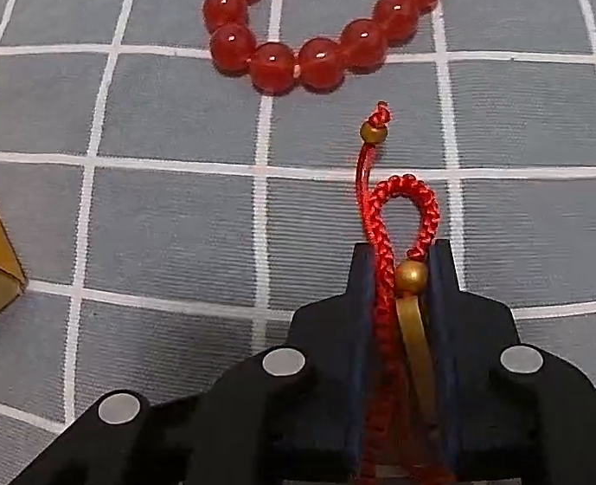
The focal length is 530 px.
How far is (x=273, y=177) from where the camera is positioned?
136 millimetres

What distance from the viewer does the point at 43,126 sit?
146 mm

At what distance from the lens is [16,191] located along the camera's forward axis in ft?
0.466

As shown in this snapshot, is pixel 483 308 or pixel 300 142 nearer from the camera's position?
pixel 483 308

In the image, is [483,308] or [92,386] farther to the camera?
[92,386]

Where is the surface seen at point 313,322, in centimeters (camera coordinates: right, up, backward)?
(0.2, -1.4, -9.3)

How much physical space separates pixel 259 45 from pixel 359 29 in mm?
30

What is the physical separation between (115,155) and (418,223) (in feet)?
0.274

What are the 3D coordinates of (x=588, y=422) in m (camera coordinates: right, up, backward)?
(0.037, -0.026, -0.061)

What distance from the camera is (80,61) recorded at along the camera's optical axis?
0.150 metres

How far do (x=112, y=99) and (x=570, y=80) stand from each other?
0.443ft

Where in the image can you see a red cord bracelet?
(374,217)

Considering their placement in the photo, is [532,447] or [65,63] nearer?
[532,447]

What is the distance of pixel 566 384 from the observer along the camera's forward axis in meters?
0.068

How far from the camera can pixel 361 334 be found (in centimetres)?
8.7

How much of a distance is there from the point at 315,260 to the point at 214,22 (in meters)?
0.074

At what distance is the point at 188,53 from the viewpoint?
14.7 cm

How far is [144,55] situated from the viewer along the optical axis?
0.148 m

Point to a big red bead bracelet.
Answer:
(274,66)
